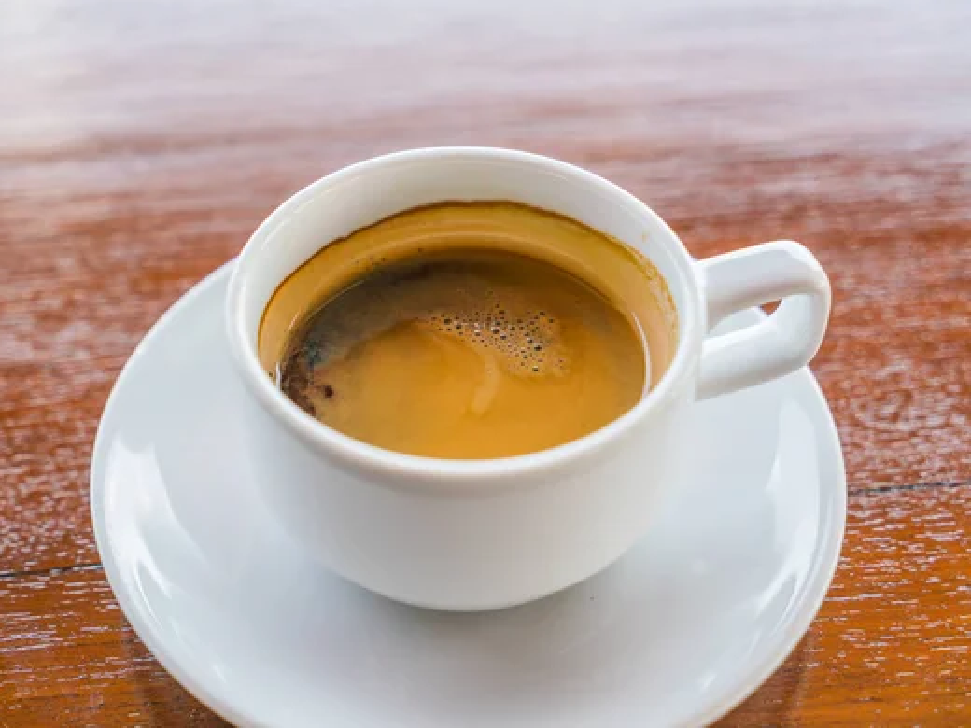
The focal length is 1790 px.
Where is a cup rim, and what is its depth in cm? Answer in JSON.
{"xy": [456, 467], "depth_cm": 29.3}
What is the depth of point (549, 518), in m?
0.302
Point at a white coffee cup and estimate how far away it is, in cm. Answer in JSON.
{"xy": [505, 495], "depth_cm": 29.5}
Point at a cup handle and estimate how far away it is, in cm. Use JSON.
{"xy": [770, 333], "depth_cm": 33.1}
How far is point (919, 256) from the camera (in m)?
0.421
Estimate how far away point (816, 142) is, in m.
0.463
